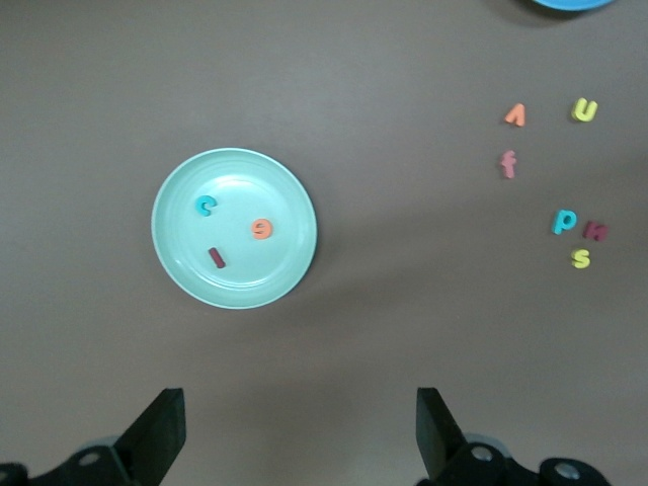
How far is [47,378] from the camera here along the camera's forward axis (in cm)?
52.9

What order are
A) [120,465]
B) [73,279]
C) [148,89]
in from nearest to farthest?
[120,465] < [148,89] < [73,279]

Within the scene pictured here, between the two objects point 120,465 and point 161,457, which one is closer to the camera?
point 120,465

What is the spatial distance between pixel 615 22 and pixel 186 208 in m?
0.553

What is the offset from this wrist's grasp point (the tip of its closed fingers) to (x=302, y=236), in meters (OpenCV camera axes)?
(-0.021, -0.076, 0.326)

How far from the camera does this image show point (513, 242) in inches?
20.04

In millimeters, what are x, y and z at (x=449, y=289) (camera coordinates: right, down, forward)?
(162, 55, 520)

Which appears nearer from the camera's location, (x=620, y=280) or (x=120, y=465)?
(x=120, y=465)

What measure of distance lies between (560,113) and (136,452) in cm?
54.6

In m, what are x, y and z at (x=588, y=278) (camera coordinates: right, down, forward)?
(0.351, 0.042, 0.523)

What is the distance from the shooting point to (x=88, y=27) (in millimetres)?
442

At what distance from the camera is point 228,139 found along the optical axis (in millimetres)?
472

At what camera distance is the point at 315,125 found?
18.57 inches

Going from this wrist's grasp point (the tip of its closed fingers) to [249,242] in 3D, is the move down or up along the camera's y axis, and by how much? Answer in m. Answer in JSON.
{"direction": "up", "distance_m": 0.068}

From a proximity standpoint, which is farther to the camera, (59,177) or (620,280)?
(620,280)

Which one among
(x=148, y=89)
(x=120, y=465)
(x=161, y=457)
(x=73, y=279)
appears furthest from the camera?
(x=73, y=279)

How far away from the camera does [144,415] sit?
12.6cm

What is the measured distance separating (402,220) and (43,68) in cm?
46.0

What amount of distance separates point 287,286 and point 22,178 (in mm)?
348

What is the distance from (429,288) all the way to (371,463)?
27.6 cm

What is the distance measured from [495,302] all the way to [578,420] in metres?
0.230

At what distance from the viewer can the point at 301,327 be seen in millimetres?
525

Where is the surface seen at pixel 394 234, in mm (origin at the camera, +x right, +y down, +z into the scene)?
(86, -17, 502)

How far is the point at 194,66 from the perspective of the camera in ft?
1.488

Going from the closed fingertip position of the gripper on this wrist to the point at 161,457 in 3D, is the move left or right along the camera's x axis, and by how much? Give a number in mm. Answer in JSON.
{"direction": "left", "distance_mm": 44}

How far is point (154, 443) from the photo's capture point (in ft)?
0.402

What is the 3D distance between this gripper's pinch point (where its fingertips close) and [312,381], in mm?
396
